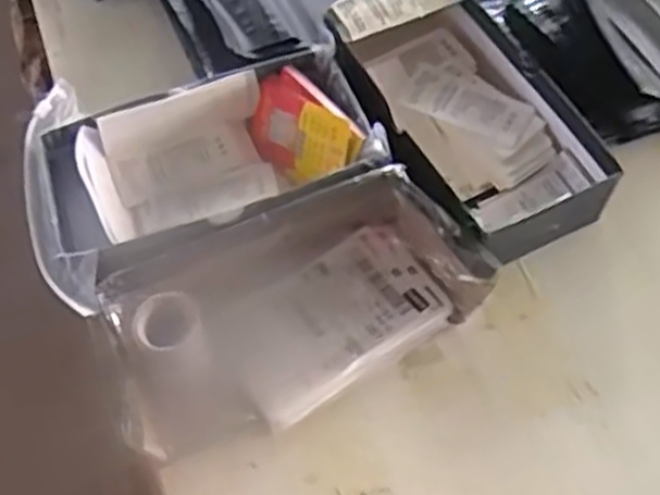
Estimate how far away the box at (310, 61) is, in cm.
56.3
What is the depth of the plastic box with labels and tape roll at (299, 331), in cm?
52.0
